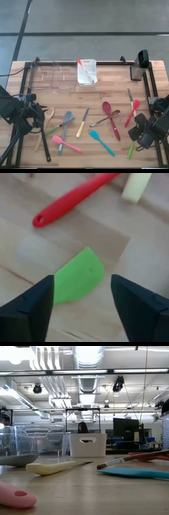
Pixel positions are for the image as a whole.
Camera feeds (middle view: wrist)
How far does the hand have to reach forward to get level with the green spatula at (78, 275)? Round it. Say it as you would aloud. six centimetres
